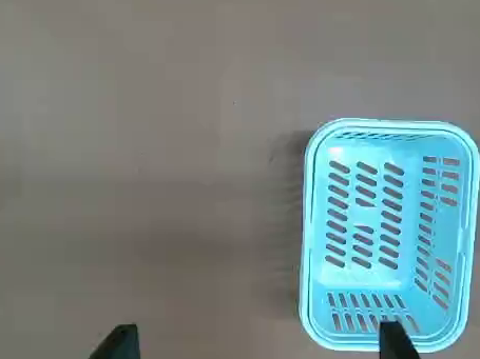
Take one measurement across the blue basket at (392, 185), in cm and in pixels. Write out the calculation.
True size ≈ 19.7 cm
Edges: (304, 232), (473, 239)
Size in the image = √((473 - 304)² + (239 - 232)²) = 169 px
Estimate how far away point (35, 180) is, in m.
0.611
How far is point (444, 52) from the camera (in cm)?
59.8
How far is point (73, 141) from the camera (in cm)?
60.7
